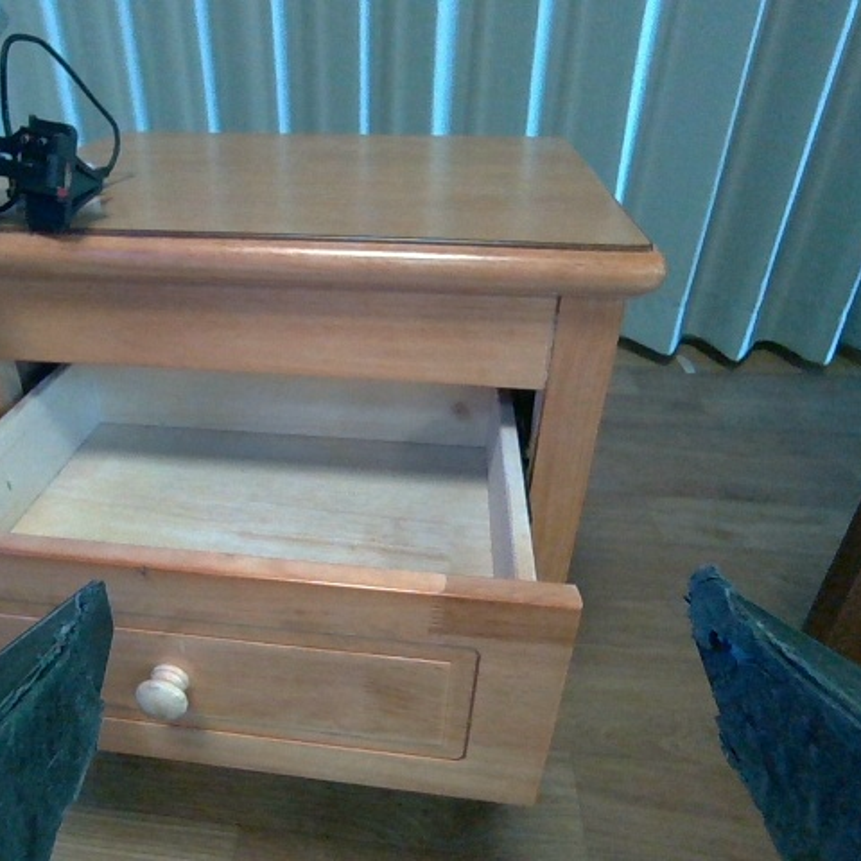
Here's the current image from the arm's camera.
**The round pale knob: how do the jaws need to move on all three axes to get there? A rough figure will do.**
Estimate: 9 cm left, 20 cm down and 15 cm forward.

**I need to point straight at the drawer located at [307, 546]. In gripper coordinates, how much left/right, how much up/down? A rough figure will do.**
The in-plane displacement from the gripper axis to the drawer located at [307, 546] amounts to 3 cm left and 24 cm down.

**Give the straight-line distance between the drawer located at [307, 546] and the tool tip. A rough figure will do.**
That's about 39 cm.

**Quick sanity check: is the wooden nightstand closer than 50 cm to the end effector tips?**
Yes.

